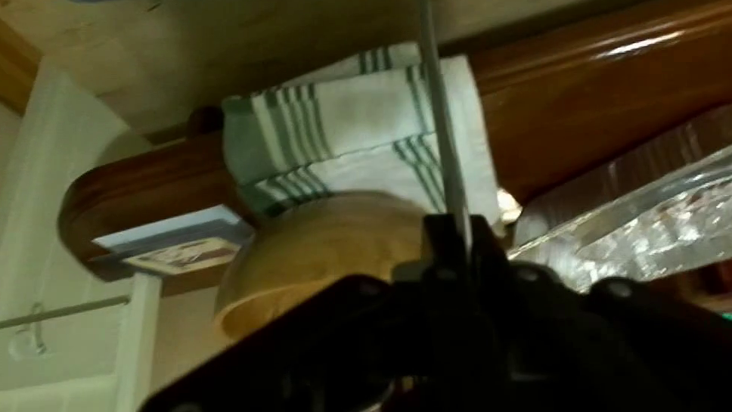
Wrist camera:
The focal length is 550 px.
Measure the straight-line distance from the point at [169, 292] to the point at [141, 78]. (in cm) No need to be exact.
Around 33 cm.
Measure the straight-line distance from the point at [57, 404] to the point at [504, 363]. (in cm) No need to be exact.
Around 81 cm.
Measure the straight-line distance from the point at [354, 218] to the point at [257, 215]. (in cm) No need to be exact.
Around 14 cm.
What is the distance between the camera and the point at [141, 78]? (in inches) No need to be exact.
It's roughly 25 in from the lens.
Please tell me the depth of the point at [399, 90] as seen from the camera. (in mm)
I'd say 488 mm.
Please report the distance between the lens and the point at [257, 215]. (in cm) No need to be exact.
60 cm, roughly.
